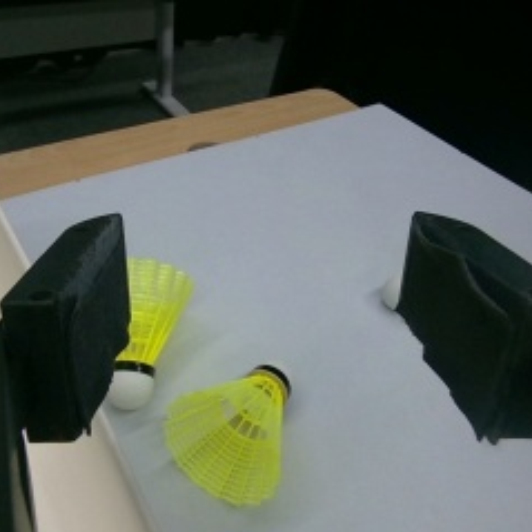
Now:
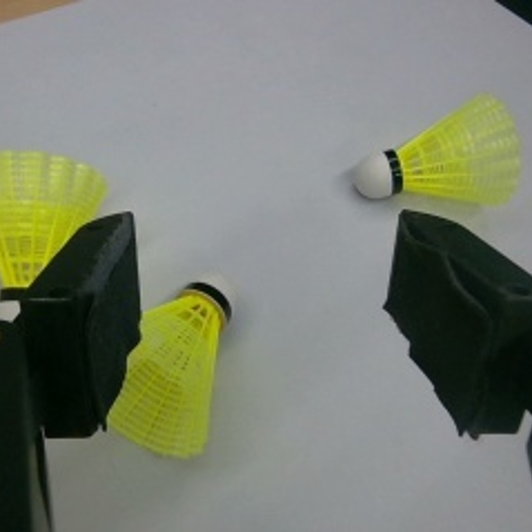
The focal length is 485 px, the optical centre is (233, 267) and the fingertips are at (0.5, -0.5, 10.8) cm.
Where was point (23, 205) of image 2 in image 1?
[137, 298]
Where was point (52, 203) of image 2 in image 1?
[158, 298]
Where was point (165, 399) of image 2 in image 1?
[237, 460]
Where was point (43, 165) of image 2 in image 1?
[154, 270]
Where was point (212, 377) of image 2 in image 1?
[278, 441]
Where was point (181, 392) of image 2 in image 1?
[251, 454]
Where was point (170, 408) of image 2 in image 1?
[241, 467]
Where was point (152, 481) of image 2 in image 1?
[228, 531]
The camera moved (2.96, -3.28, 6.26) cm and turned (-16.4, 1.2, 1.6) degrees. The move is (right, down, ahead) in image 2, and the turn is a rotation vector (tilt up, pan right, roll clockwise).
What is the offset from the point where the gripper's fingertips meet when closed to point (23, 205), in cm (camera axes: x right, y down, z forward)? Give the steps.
Same point in image 1: (137, 298)
Lens distortion: small
Corrected for the turn = (137, 298) rotated by (16.4, -1.2, -1.6) degrees = (123, 160)
Shift in x = 123 - 23 = 100 px
Pixels from centre = 123 - 233 = -110 px
Depth = (focal length · move right - pixels from centre · move ahead) / shift = (485 · 2.96 - (-110) · 6.26) / 100 = (1435.6 - (-688.6)) / 100 = 2124.2 / 100 = 21.2 cm
Right of the camera = (x - centre x) · depth / focal length = (23 - 233) · 21.2 / 485 = -9.2 cm
Down from the camera = (y - centre y) · depth / focal length = (205 - 267) · 21.2 / 485 = -2.7 cm
From the fingertips = (right, down, depth) - fingertips = (-9.2, -2.7, 21.2) - (0.5, -0.5, 10.8) = (-9.7, -2.2, 10.4) cm
Between the fingers? no
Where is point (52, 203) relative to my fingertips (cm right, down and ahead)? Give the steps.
Same point in image 1: (158, 298)
Lens distortion: small
Corrected for the turn = (158, 298) rotated by (16.4, -1.2, -1.6) degrees = (145, 160)
Shift in x = 145 - 52 = 93 px
Pixels from centre = 145 - 233 = -88 px
Depth = (focal length · move right - pixels from centre · move ahead) / shift = (485 · 2.96 - (-88) · 6.26) / 93 = (1435.6 - (-550.88)) / 93 = 1986.48 / 93 = 21.4 cm
Right of the camera = (x - centre x) · depth / focal length = (52 - 233) · 21.4 / 485 = -8.0 cm
Down from the camera = (y - centre y) · depth / focal length = (203 - 267) · 21.4 / 485 = -2.8 cm
From the fingertips = (right, down, depth) - fingertips = (-8.0, -2.8, 21.4) - (0.5, -0.5, 10.8) = (-8.5, -2.3, 10.6) cm
Between the fingers? no
